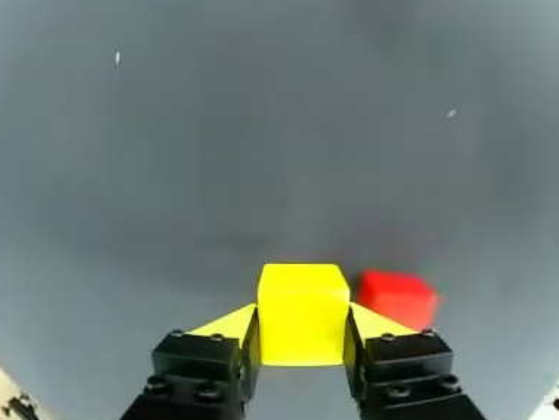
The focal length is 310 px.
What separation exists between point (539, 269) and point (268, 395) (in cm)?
19.1

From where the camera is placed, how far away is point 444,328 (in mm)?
152

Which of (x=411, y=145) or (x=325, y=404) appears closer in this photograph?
(x=411, y=145)

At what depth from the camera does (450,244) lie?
14.6cm

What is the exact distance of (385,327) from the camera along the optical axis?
0.085 meters

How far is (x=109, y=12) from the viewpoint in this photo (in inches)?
5.52

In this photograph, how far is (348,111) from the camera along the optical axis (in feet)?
0.461

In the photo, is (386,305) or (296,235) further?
(296,235)

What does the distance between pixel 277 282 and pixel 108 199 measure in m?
0.112

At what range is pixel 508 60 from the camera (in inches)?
5.07

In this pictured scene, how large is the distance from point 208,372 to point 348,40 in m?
0.153

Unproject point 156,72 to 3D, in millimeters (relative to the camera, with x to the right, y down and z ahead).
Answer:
(-68, -73, 144)

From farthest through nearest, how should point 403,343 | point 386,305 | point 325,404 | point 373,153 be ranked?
point 325,404 > point 373,153 > point 386,305 > point 403,343

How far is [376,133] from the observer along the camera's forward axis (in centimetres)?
14.1

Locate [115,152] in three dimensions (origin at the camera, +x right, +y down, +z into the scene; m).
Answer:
(-0.091, -0.030, 0.151)

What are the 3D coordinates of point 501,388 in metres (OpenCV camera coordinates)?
(0.162, 0.139, 0.156)

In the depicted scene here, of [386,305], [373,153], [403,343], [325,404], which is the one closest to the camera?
[403,343]

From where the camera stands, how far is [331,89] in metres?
0.140

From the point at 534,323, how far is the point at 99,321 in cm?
29.4

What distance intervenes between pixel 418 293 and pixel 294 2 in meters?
0.158

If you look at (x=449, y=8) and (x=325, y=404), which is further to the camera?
(x=325, y=404)

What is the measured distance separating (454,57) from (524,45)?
6.2 cm

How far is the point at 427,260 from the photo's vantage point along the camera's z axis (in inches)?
5.81
